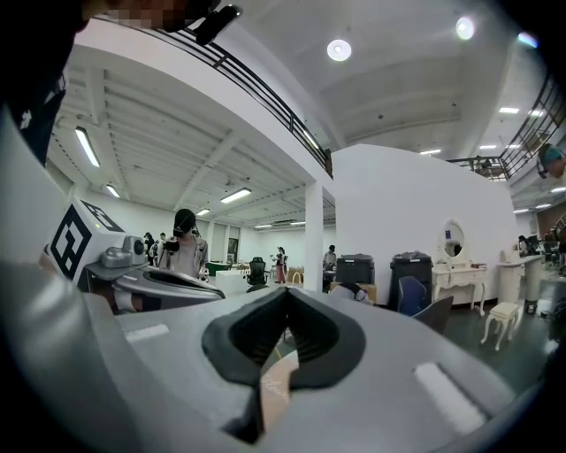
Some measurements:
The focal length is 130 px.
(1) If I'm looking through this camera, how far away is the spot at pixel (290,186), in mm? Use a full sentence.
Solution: The distance between the lens and the spot at pixel (290,186) is 2988 millimetres.
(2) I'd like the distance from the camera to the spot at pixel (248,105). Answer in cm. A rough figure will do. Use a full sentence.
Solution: In camera coordinates, the spot at pixel (248,105) has a depth of 117 centimetres.
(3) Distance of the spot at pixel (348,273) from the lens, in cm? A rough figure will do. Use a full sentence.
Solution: The range from the camera to the spot at pixel (348,273) is 179 centimetres.
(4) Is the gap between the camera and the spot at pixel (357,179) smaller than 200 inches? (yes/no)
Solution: yes
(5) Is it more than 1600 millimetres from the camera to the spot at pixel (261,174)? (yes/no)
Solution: yes
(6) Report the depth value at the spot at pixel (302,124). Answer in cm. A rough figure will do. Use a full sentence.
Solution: The spot at pixel (302,124) has a depth from the camera of 243 centimetres.
